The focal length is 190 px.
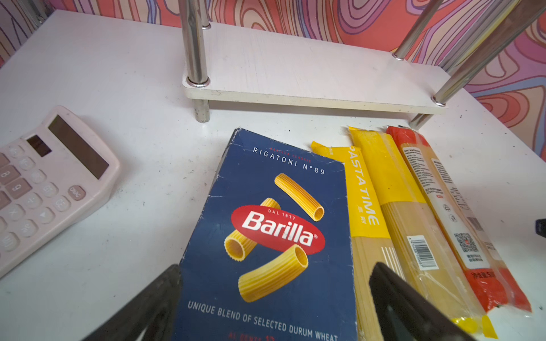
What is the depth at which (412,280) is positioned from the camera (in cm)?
22.7

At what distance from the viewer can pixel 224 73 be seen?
0.286 metres

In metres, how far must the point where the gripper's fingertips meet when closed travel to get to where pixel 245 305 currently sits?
0.062

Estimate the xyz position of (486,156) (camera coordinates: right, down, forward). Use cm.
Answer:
(48.9, -2.4, 44.1)

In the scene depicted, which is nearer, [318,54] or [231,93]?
[231,93]

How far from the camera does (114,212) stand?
8.48 inches

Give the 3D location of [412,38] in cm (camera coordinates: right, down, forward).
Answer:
(31.2, -27.5, 43.4)

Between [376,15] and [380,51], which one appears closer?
[380,51]

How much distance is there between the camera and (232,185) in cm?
18.5

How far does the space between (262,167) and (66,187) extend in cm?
20.1

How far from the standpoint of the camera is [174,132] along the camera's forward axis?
29.1 cm

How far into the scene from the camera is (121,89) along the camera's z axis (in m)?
0.314

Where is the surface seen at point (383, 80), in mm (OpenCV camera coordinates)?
(221, -166, 388)

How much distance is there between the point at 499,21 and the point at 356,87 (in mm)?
679

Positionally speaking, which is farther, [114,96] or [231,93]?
[114,96]

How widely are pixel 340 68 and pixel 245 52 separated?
0.185 m

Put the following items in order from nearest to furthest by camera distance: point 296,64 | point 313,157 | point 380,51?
point 313,157 < point 296,64 < point 380,51

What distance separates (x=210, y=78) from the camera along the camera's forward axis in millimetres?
273

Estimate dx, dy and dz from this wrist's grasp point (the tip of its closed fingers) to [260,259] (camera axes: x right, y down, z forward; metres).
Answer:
(-0.011, 0.019, 0.060)

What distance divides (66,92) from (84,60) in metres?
0.083

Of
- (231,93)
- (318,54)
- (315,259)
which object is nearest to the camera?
(315,259)

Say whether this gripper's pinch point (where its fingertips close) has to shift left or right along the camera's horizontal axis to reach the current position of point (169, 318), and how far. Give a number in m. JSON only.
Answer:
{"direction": "left", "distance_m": 0.046}

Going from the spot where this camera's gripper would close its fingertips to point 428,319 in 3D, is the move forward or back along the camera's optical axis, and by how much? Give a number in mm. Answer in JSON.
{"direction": "back", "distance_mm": 32}

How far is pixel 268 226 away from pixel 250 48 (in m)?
0.306

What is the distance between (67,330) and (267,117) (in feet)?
1.079

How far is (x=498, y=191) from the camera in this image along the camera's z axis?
382mm

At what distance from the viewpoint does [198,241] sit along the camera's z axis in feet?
0.492
